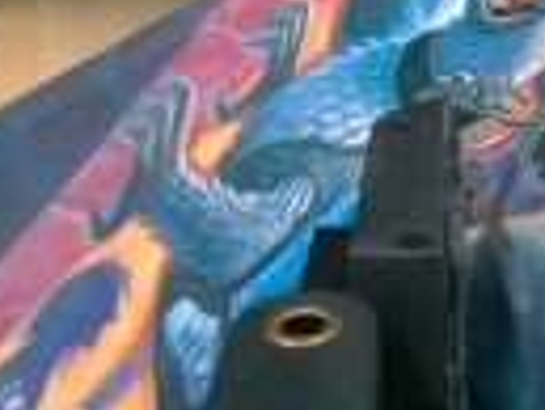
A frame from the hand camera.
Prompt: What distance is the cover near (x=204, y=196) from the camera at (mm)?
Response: 168 mm

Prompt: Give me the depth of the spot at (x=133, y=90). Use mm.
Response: 194 mm

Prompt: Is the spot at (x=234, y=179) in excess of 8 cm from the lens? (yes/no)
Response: yes

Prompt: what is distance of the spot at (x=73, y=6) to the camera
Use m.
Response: 0.36 m

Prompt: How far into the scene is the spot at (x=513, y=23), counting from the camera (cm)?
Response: 14 cm

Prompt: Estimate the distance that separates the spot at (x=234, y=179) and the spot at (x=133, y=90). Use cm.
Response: 4 cm

